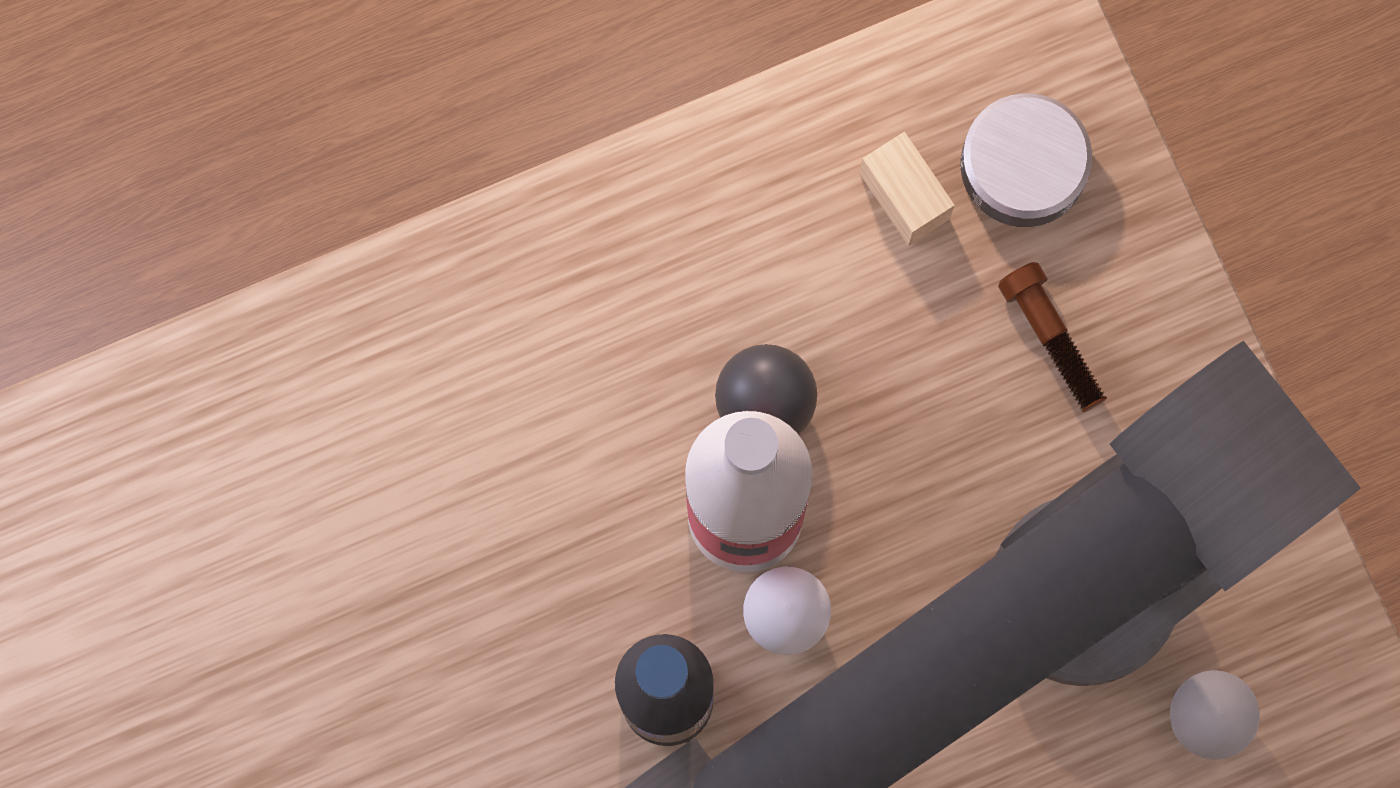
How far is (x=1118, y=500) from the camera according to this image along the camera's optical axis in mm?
1642

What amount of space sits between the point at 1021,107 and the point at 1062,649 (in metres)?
0.47

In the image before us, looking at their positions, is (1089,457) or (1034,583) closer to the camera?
(1034,583)

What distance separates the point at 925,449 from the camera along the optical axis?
2.00 metres

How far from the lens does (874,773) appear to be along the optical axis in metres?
1.72

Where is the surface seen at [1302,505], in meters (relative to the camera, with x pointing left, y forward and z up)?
(-0.317, 1.596, -0.059)

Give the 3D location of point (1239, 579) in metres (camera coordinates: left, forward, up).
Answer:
(-0.287, 1.613, -0.099)

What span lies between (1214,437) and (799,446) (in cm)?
29.3

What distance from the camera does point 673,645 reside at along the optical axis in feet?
5.97

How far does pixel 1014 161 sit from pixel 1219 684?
367mm

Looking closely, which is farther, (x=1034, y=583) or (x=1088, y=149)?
(x=1088, y=149)

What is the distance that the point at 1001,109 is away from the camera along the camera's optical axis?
2004mm

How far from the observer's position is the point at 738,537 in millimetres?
1810

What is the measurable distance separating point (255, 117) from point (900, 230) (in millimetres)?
924

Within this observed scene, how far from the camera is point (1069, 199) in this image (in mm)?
1995

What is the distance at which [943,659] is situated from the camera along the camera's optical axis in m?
1.68
